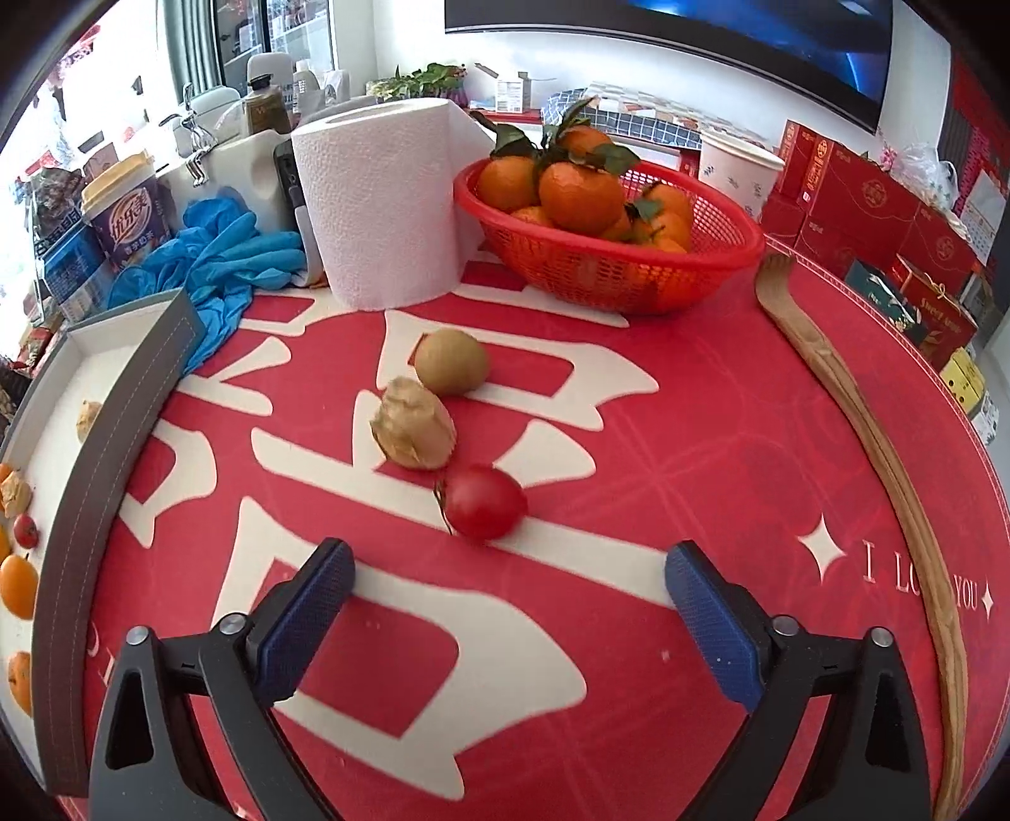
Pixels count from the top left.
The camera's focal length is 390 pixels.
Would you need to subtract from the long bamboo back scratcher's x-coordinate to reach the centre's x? yes
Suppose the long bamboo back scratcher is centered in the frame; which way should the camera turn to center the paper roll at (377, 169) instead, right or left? left
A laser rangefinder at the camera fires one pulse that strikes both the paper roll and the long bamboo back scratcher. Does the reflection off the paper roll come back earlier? yes
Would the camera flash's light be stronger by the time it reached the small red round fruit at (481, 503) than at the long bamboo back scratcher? yes
